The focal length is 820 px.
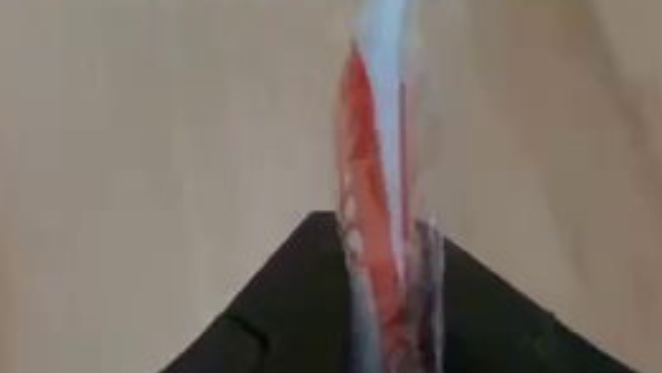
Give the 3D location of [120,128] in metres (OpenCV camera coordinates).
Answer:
(-0.042, -0.012, 0.161)

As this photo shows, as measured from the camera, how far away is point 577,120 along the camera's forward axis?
148mm

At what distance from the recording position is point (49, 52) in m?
0.17

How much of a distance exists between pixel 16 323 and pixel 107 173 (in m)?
0.03

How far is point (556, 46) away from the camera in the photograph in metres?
0.15

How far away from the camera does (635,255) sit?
141 millimetres

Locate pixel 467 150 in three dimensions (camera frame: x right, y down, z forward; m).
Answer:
(0.024, -0.007, 0.149)

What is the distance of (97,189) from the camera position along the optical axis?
15.9 centimetres

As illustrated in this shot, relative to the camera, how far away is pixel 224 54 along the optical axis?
0.16m

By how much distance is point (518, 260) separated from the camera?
14.4 centimetres

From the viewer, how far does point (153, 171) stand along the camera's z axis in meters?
0.16

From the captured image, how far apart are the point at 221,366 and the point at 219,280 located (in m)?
0.09

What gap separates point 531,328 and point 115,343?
9.7 cm

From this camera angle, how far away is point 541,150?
0.484 feet

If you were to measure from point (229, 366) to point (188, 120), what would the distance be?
9.8cm

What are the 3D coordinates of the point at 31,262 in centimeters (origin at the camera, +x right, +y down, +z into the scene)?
(-5.7, 1.4, 15.7)

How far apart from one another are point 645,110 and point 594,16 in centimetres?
2.0
